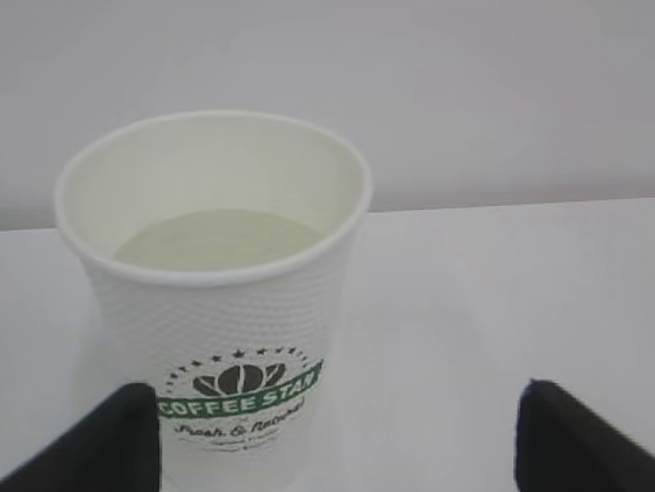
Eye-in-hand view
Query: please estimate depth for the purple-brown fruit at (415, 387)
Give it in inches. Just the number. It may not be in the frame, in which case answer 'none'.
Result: none
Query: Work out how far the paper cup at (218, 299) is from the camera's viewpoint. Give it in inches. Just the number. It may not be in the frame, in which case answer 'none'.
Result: 6.3
